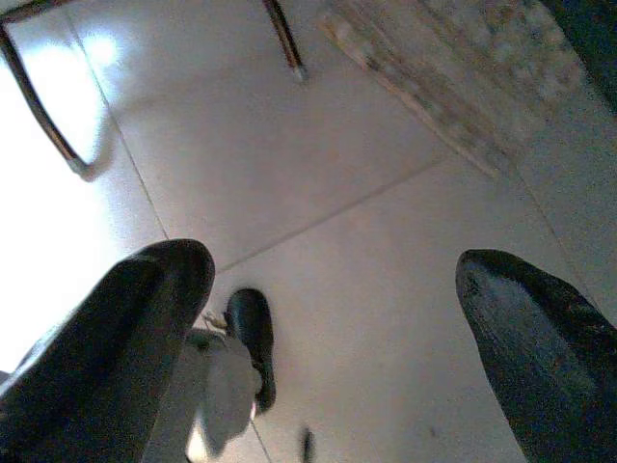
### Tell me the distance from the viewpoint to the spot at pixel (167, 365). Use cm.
Looking through the camera, the spot at pixel (167, 365) is about 7.9 cm away.

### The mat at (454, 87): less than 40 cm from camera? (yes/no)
No

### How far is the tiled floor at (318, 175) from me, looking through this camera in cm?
Looking through the camera, the tiled floor at (318, 175) is about 64.3 cm away.

